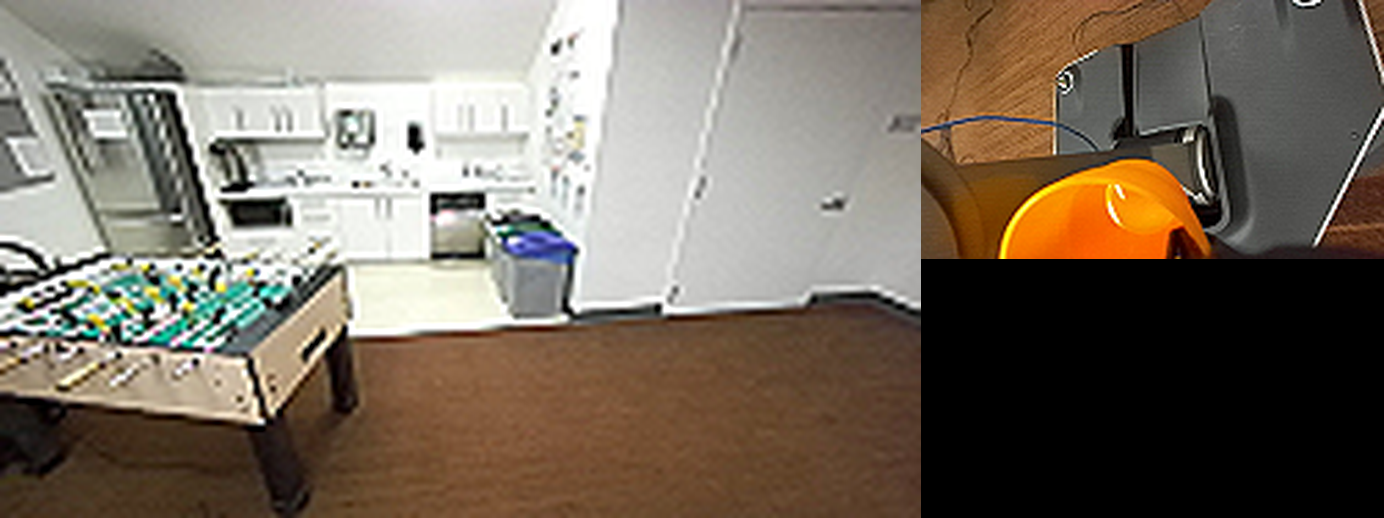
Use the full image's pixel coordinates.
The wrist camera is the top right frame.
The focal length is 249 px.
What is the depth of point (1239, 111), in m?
0.41
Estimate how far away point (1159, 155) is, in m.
0.31
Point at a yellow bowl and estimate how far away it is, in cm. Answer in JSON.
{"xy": [1104, 213], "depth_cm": 15.9}
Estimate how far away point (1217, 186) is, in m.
0.37
